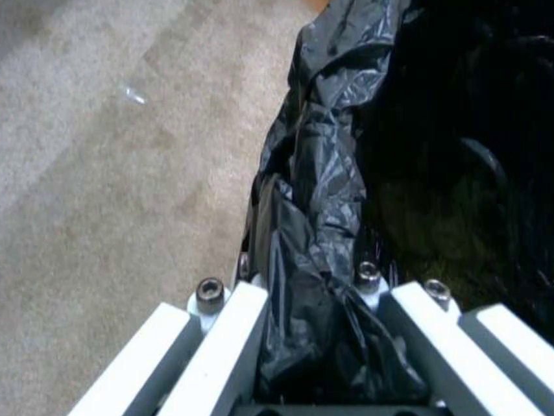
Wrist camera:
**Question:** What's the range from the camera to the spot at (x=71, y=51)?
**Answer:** about 50.7 centimeters

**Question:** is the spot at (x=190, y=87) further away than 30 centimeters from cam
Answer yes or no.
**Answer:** yes

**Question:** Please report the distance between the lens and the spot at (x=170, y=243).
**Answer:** about 45.7 centimeters

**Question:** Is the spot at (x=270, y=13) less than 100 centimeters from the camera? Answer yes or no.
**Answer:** yes

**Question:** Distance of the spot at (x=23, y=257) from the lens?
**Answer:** about 37.2 centimeters

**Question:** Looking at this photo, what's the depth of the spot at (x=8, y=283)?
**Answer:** about 35.6 centimeters

